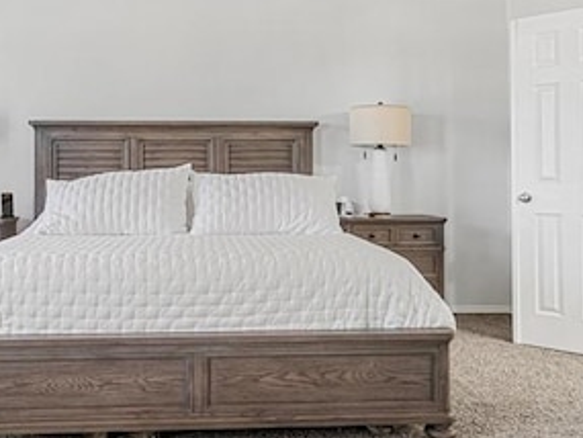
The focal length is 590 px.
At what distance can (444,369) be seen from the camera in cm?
246

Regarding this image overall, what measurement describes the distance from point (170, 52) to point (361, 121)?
1.54 meters

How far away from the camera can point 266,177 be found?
3.47m

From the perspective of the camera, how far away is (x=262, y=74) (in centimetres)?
460

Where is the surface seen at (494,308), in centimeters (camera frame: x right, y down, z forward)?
(154, 69, 503)

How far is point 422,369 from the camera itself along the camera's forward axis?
2.45 meters

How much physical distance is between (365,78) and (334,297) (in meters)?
2.80

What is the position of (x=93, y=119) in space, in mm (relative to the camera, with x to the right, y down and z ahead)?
(-1517, -757, 4274)

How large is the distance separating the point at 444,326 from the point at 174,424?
3.65 feet

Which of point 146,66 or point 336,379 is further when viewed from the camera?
point 146,66

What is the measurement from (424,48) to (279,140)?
4.66 ft

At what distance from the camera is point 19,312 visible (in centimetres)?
211

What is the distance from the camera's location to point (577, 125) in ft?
12.6

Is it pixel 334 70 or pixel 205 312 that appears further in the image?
pixel 334 70

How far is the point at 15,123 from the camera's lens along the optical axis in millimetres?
4187

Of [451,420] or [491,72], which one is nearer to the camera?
[451,420]

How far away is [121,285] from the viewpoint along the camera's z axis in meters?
2.20

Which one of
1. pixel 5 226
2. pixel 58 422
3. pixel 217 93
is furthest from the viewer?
pixel 217 93

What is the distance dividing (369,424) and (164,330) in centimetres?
88

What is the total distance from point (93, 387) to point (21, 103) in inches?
112

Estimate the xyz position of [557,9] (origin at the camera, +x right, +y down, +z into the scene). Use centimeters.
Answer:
(175, -143, 428)

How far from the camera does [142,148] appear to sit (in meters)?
4.23

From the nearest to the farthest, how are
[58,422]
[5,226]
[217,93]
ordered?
[58,422] → [5,226] → [217,93]
